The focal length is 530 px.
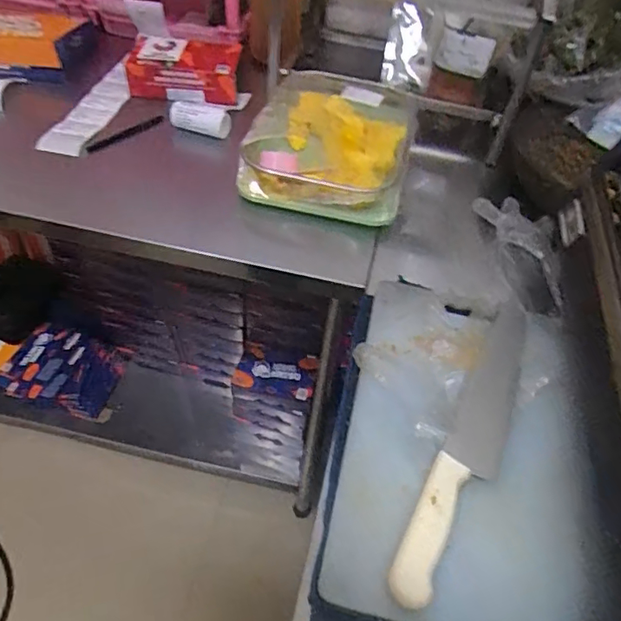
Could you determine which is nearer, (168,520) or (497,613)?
(497,613)

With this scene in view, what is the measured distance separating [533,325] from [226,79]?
620mm

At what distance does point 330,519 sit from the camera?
0.455 metres

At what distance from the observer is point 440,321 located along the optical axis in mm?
566

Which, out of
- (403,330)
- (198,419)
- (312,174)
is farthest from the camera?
(198,419)

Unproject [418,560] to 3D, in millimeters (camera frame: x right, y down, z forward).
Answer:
(83, 191, 402)

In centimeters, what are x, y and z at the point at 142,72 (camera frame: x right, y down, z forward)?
(-28.2, -40.1, 88.5)

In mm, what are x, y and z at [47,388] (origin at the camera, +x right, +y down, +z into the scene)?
(-662, 197, 1323)

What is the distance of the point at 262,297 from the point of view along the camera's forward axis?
1098 mm

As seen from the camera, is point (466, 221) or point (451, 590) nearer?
point (451, 590)

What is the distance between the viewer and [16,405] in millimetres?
1358

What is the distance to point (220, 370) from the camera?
4.518 feet

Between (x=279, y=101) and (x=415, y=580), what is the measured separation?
2.173ft

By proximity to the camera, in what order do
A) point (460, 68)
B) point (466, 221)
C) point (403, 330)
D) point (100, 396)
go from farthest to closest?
point (100, 396) > point (466, 221) > point (460, 68) > point (403, 330)

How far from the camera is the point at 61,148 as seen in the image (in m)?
0.813

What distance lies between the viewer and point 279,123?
785 millimetres

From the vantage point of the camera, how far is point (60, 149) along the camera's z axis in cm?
81.3

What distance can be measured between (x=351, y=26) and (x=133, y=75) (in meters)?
0.451

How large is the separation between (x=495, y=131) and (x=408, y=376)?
21.08 inches

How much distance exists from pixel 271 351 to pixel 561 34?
2.771ft

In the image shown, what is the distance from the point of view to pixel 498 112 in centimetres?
86.0

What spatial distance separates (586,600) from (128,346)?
1246mm

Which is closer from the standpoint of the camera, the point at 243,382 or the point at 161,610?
the point at 243,382
